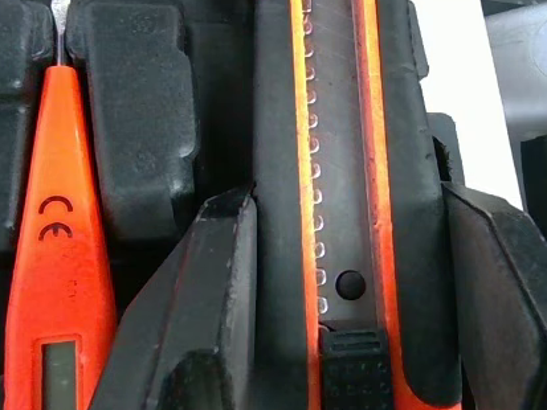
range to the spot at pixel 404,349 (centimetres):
8
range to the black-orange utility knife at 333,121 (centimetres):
9
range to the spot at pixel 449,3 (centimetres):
14
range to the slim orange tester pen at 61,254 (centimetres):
9
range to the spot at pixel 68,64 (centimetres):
10
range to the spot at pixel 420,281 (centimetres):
8
